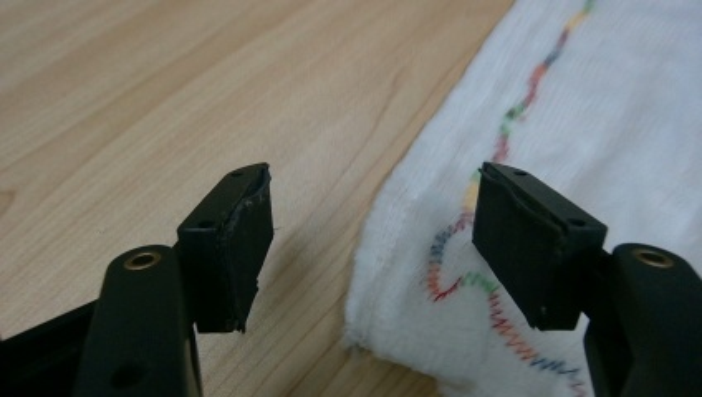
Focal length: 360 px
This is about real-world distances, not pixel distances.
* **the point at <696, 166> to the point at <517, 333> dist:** 100 mm
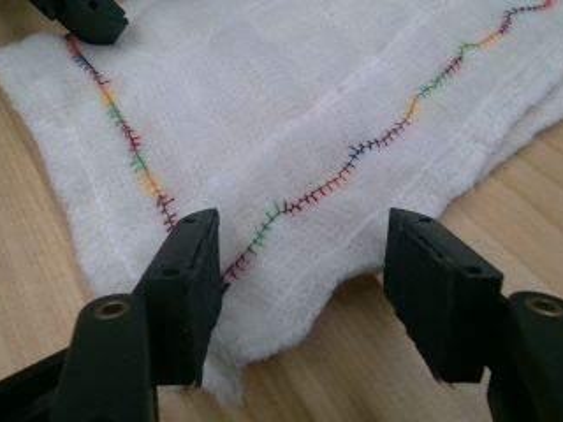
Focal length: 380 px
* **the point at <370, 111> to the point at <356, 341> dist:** 69 mm
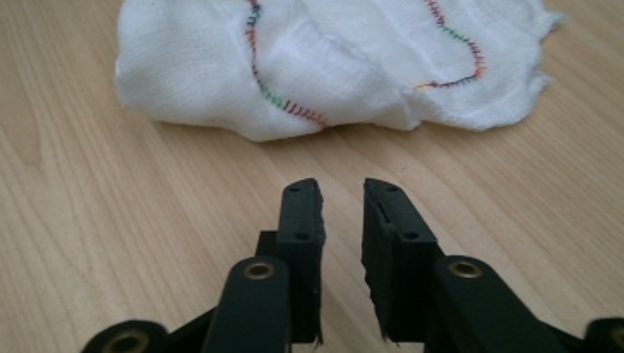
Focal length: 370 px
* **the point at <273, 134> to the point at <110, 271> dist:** 75 mm
